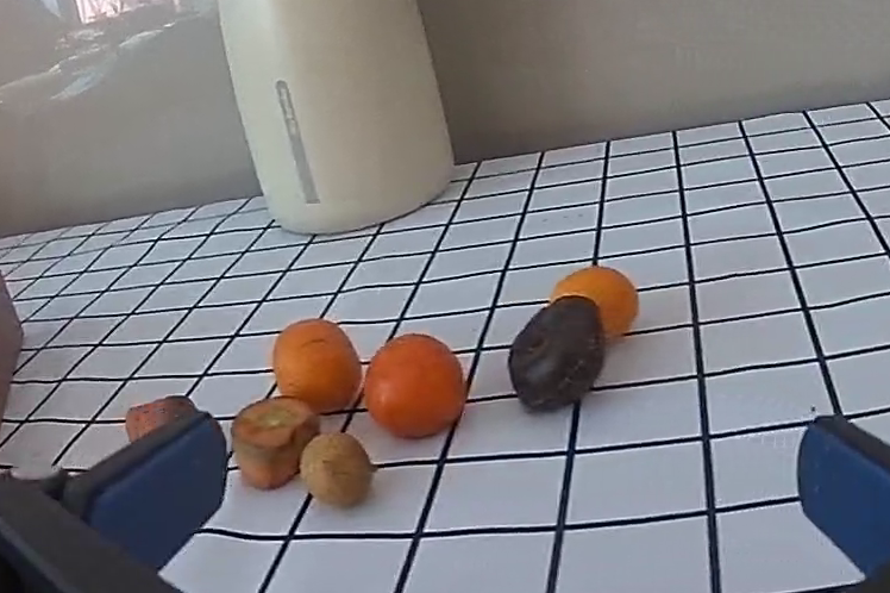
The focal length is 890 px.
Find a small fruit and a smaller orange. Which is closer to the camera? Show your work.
Small fruit: pixel (414, 384), depth ≈ 31.8 cm
Smaller orange: pixel (612, 293), depth ≈ 35.4 cm
Comparison: 31.8 < 35.4
Answer: small fruit
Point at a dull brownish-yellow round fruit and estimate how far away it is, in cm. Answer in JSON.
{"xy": [334, 464], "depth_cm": 28.3}
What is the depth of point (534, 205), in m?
0.542
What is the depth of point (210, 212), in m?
0.666
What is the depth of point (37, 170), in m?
0.744
